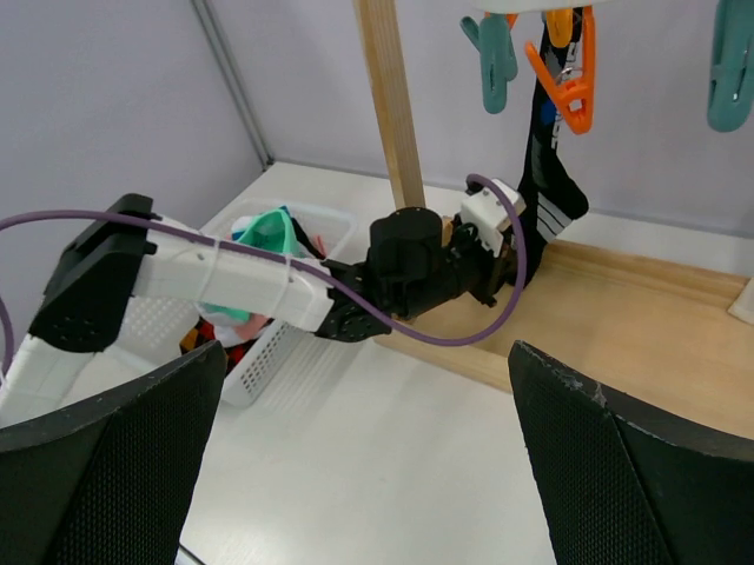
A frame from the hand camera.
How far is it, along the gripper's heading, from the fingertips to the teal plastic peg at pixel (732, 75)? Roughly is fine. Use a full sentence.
In the gripper's forward direction, the gap from the tips to the teal plastic peg at pixel (732, 75) measures 12 cm.

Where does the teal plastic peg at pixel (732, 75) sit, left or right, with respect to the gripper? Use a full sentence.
The teal plastic peg at pixel (732, 75) is positioned to the gripper's right.

